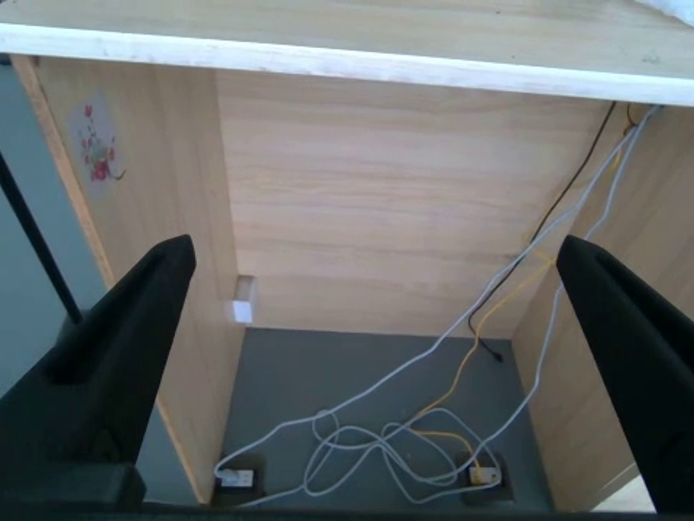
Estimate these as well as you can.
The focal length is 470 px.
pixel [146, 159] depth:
54 cm.
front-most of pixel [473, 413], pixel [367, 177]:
Pixel [367, 177].
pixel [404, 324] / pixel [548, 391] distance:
39 cm.
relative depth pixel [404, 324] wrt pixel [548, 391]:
19 cm.
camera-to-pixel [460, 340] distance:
135 cm.
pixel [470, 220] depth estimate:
107 cm.
